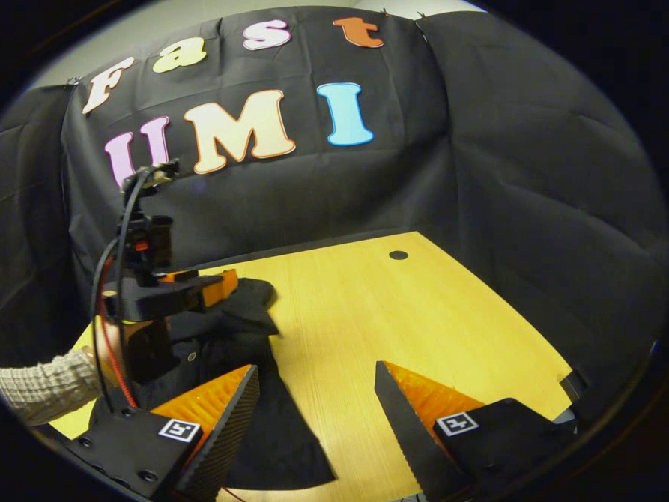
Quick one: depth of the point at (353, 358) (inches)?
13
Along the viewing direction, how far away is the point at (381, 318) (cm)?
43
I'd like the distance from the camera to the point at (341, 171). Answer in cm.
85
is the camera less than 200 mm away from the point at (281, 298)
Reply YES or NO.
NO
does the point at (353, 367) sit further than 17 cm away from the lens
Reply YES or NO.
YES
